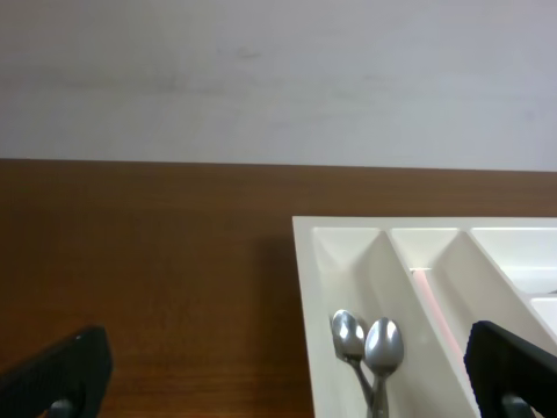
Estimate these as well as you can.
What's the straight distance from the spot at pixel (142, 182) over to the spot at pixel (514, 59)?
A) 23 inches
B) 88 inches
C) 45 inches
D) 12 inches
A) 23 inches
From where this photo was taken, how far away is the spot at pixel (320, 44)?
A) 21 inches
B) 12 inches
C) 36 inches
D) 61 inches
A) 21 inches
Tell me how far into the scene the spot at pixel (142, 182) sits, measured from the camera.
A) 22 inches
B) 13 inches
A) 22 inches
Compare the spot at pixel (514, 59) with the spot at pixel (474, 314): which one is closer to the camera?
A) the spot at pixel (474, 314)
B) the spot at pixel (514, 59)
A) the spot at pixel (474, 314)
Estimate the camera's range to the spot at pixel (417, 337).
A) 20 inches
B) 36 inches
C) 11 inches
C) 11 inches
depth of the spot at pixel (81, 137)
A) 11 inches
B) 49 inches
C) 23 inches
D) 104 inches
C) 23 inches
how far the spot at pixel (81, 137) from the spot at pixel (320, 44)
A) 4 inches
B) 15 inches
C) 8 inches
B) 15 inches
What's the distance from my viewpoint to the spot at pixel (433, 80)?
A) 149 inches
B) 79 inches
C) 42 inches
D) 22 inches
D) 22 inches
